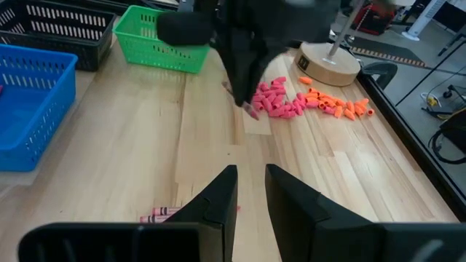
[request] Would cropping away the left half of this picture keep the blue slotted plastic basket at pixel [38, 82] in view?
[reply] no
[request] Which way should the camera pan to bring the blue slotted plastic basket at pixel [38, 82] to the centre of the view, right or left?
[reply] left
